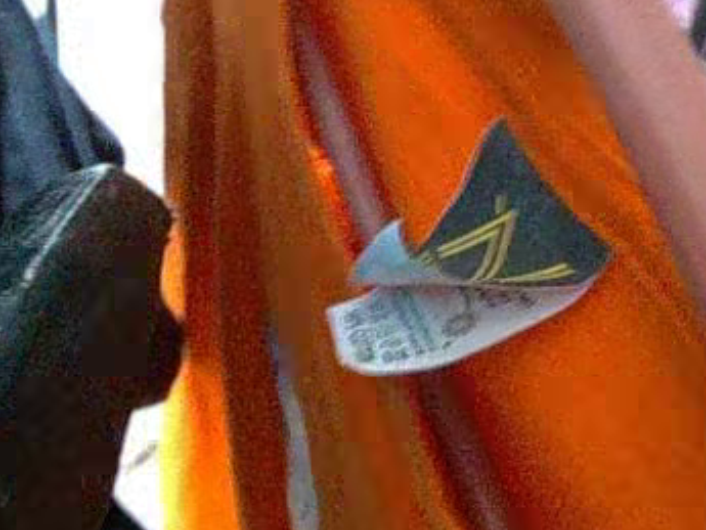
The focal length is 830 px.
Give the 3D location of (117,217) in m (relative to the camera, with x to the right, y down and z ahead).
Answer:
(-0.024, -0.005, 0.087)

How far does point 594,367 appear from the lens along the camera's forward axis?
3.71 inches

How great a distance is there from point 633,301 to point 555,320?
0.010 metres

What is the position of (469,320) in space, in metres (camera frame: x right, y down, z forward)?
(0.015, 0.007, 0.103)

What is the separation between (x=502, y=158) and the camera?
4.05 inches

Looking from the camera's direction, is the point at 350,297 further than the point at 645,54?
Yes

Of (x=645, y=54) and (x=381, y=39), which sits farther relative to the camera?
(x=381, y=39)

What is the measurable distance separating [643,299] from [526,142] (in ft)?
0.080

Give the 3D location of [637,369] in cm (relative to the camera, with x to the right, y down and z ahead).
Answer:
(3.1, 1.1, 9.0)

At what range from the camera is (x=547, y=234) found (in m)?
0.098

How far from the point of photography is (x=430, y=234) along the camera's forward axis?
0.357ft

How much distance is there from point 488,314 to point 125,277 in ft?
0.141

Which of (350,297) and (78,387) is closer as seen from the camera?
(78,387)

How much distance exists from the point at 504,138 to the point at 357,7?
3.6 cm

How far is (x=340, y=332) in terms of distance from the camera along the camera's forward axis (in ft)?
0.379

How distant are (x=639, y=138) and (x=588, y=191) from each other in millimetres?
24

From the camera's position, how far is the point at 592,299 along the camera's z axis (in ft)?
0.309

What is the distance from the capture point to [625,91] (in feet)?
0.235

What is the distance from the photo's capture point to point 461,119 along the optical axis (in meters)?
0.110

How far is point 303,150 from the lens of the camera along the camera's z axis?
131mm
